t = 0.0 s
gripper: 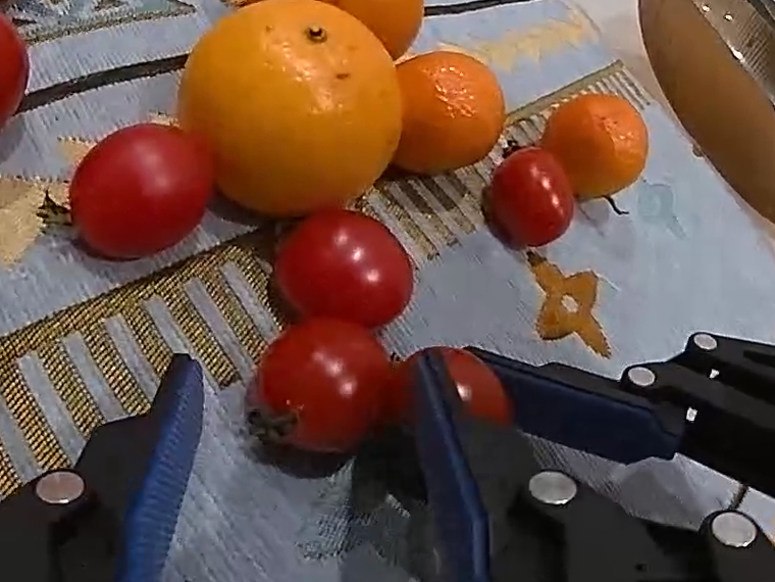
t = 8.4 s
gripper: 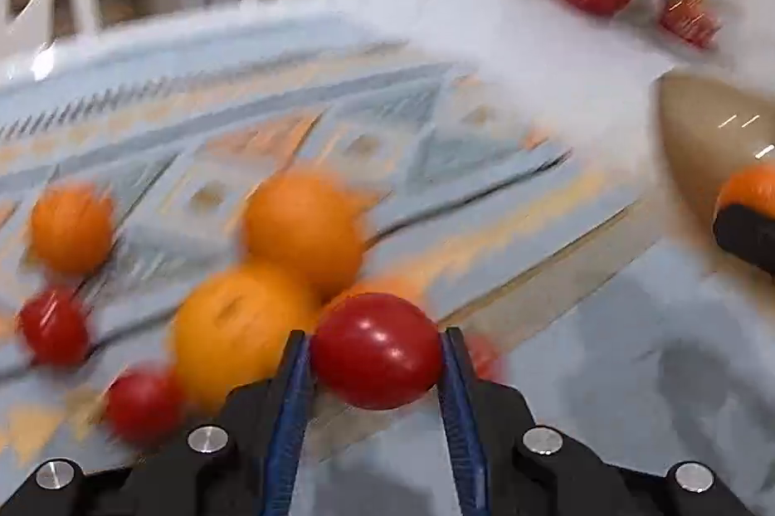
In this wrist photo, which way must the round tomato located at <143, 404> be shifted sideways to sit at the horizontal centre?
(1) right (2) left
1
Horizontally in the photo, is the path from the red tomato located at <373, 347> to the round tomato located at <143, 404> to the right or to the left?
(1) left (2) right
1
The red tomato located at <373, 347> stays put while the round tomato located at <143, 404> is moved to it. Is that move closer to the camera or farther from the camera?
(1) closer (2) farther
1
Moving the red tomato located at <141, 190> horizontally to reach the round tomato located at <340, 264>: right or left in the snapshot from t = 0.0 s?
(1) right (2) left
1
